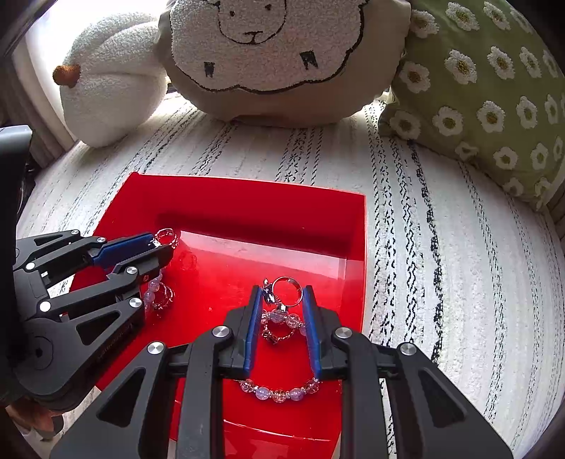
Relative to the camera, the point at (423, 139) sits at a depth of 23.6 cm.
The distance between the camera and the sheep cushion @ (268, 53) comes out to 17.4 cm.
Seen from the camera, the red tray @ (247, 201) lies at a depth of 16.7 cm.
The estimated depth of the point at (438, 338) from the camera is 13.1 cm.
The sheep cushion @ (268, 53) and the red tray @ (247, 201) are 17.1 cm apart.
The point at (323, 317) has a depth from the camera of 9.0 cm.
